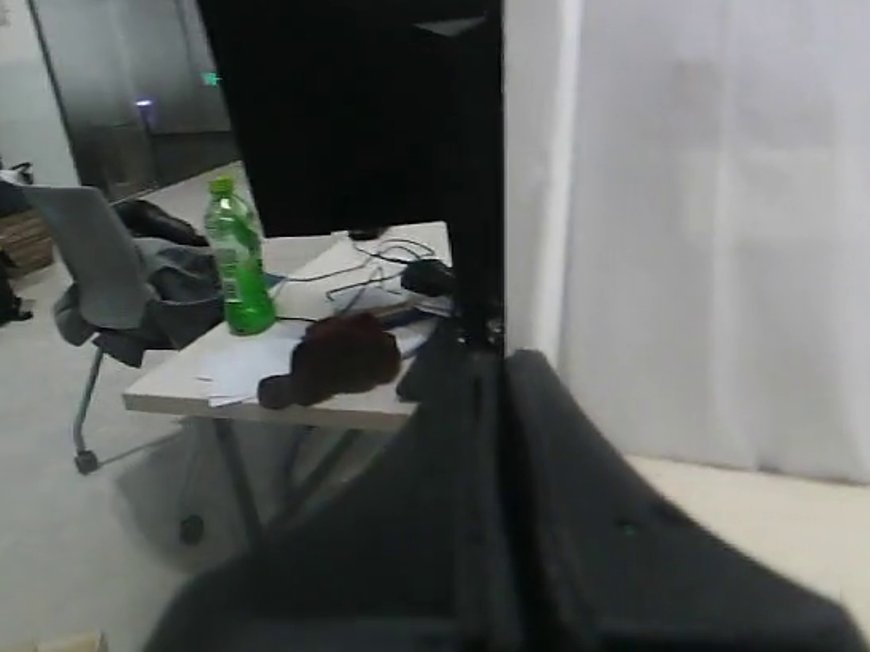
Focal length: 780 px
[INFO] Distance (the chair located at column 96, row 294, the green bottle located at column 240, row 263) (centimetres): 106.9
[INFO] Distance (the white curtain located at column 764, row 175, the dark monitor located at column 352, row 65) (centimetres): 50.5
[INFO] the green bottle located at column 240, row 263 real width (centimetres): 6.4
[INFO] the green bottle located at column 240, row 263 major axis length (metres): 0.231
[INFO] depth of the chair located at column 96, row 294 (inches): 77.2
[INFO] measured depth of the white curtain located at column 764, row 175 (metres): 0.598
